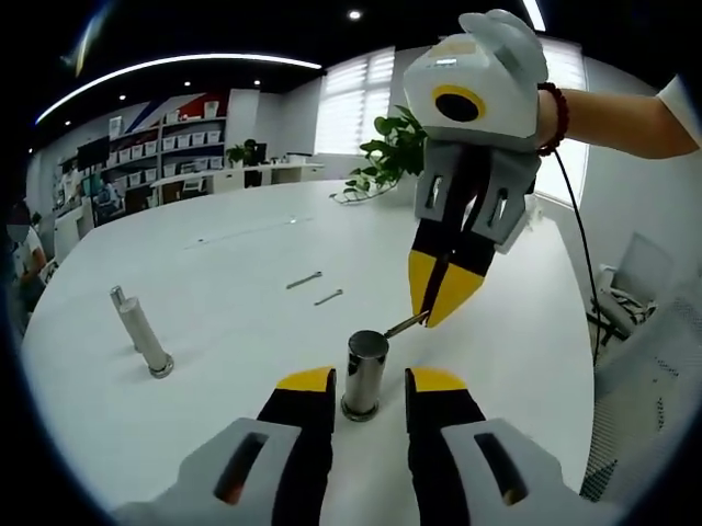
Tell me if the surface at (358, 81) is nearer to the camera than 140 cm.
[A] No
[B] Yes
A
Tell me if the surface at (315, 138) is nearer to the camera than 500 cm.
[A] No
[B] Yes
B
Tell me if the surface at (203, 233) is nearer to the camera than 20 cm.
[A] Yes
[B] No
B
Tell me if the surface at (316, 173) is nearer to the camera than 400 cm.
[A] No
[B] Yes
B
